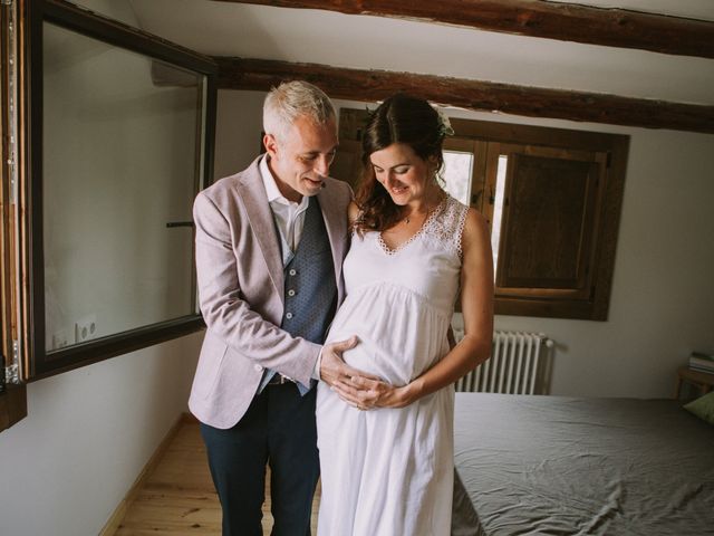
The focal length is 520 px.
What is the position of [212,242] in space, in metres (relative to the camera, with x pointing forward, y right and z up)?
(1.32, -0.37, 0.06)

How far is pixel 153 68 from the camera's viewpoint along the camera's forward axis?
225cm

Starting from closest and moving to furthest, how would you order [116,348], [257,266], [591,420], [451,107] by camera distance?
[257,266] < [116,348] < [591,420] < [451,107]

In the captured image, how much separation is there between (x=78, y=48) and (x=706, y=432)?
3133 mm

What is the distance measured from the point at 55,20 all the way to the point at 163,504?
2.07m

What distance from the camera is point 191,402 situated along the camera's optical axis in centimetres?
147

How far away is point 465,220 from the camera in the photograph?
1324 millimetres

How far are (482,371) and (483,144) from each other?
4.90 ft

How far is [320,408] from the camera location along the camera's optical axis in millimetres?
1365

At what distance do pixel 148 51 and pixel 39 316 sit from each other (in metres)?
1.00

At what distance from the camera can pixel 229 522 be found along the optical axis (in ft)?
4.85

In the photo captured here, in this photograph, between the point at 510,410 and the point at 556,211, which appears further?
the point at 556,211

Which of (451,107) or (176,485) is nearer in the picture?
(176,485)

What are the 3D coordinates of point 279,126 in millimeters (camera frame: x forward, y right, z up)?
(1300, -193, 351)

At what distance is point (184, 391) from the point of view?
11.0 feet

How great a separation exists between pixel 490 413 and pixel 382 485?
4.56 ft

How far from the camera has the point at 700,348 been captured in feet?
12.4

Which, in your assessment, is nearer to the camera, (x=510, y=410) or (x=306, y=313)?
(x=306, y=313)

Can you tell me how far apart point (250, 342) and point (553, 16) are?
1821 mm

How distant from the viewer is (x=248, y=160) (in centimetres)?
318

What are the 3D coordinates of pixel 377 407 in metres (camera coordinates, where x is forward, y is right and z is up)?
(1.25, 0.05, -0.33)

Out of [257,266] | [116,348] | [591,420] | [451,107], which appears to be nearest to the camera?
[257,266]

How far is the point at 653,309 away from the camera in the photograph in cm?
370
